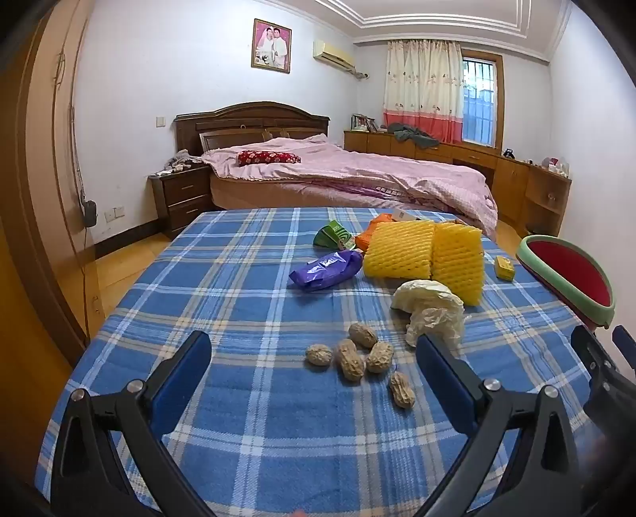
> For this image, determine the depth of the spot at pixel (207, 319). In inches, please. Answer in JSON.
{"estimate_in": 8.0}
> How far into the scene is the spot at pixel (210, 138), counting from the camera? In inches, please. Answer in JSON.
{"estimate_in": 71.8}
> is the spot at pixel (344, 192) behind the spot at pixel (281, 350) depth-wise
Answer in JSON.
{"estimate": true}
